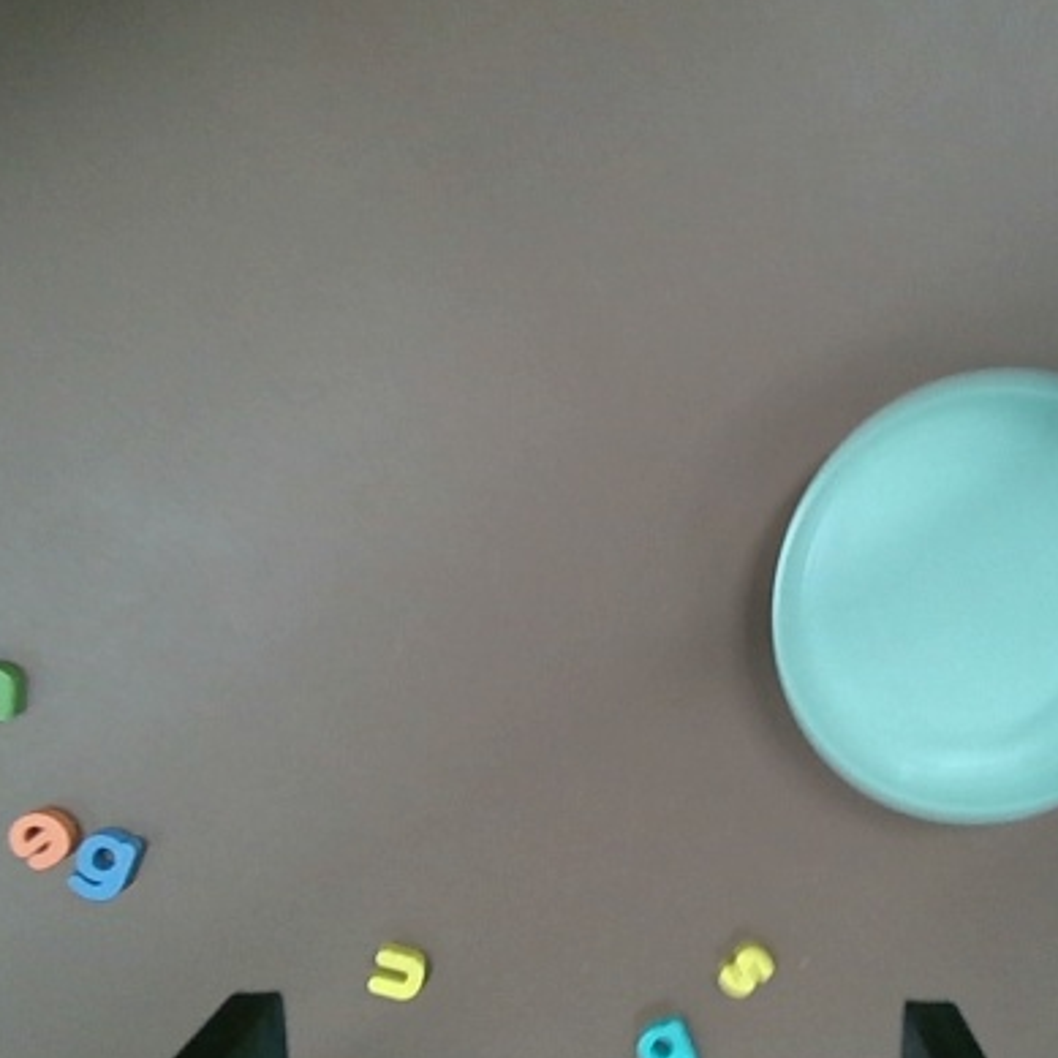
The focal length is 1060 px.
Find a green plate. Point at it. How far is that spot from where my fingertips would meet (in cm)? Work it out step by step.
Where the fingertips would meet: pixel (603, 1024), depth ≈ 16.4 cm
Green plate: pixel (994, 594), depth ≈ 48.2 cm
Ahead = object depth − fingertip depth = 48.2 − 16.4 = 31.8 cm
Right of the fingertips ≈ 15.8 cm
Down from the fingertips ≈ -8.1 cm
Distance = √(ahead² + right² + down²) = √(31.8² + 15.8² + (-8.1)²) = 36.4 cm
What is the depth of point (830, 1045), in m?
0.53
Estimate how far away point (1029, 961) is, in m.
0.53
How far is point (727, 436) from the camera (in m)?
0.46
